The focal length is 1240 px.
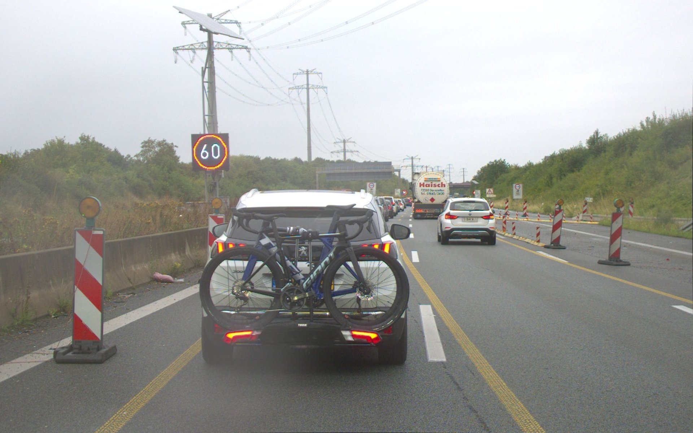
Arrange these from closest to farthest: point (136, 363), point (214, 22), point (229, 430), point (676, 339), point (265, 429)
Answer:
point (265, 429), point (229, 430), point (136, 363), point (676, 339), point (214, 22)

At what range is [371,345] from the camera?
9.56m

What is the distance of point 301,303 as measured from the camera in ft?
31.4

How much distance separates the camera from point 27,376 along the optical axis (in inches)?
425

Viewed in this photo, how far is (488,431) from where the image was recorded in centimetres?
806

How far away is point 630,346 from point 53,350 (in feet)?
18.9

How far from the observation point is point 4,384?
388 inches

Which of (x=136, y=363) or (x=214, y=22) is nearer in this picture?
(x=136, y=363)

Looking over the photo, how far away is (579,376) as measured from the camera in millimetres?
10492

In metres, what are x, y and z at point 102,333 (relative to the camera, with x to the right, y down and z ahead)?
(-2.22, 1.11, 11.36)

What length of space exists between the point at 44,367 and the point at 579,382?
4.64 meters

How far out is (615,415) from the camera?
865cm

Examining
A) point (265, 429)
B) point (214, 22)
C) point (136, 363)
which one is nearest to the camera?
point (265, 429)

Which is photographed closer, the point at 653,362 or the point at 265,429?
the point at 265,429

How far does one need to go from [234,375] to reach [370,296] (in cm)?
122

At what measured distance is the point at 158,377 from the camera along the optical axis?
1029cm

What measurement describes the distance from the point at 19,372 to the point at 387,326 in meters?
3.25

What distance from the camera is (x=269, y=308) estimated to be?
33.5ft

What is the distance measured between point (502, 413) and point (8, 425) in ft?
11.1

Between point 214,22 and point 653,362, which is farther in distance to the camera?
point 214,22

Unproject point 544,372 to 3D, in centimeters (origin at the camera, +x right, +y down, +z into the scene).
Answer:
(175, 139, 1081)

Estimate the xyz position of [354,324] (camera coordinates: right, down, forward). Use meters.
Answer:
(0.08, 0.88, 9.82)

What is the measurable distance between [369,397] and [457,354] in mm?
2664
